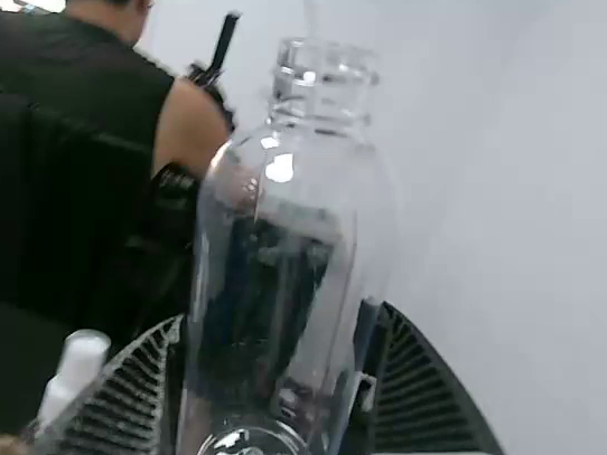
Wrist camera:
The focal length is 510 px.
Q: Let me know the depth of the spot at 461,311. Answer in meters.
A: 1.026 m
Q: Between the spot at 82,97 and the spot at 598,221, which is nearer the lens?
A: the spot at 82,97
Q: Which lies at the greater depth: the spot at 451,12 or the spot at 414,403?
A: the spot at 451,12
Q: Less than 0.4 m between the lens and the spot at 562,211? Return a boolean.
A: false
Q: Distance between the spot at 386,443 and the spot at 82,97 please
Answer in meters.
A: 0.655 m
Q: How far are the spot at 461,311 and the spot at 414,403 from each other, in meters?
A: 0.985 m
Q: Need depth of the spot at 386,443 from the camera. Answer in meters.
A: 0.087 m
